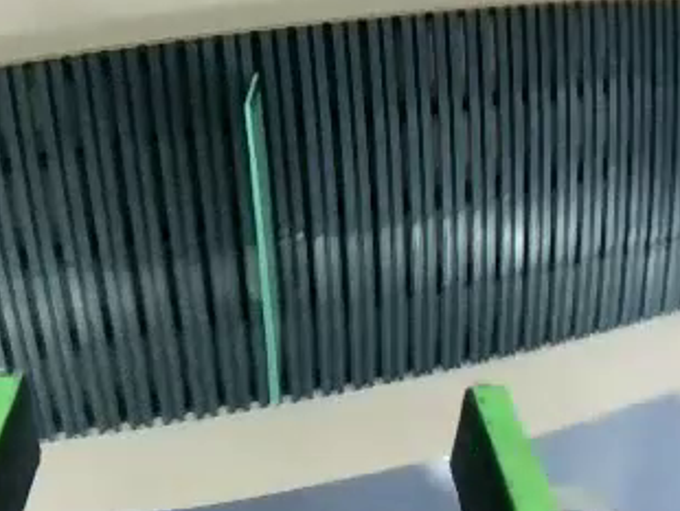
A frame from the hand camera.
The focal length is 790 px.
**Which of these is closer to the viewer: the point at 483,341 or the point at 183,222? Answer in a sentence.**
The point at 183,222 is the nearer one.

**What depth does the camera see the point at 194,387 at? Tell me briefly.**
14.3 inches.

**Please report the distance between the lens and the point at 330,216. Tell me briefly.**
Roughly 13.9 inches from the viewpoint.

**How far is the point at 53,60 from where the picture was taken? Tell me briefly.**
11.6 inches or so.

